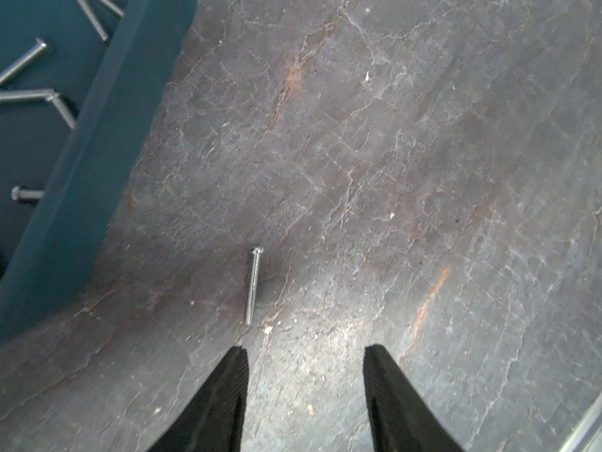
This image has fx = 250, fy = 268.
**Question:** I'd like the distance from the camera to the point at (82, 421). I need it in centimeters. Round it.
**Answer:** 14 cm

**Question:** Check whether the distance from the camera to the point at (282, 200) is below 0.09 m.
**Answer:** No

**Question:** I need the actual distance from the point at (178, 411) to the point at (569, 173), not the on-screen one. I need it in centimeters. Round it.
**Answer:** 34 cm

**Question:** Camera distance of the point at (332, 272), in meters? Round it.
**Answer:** 0.17 m

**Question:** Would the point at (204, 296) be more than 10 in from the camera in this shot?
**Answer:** No

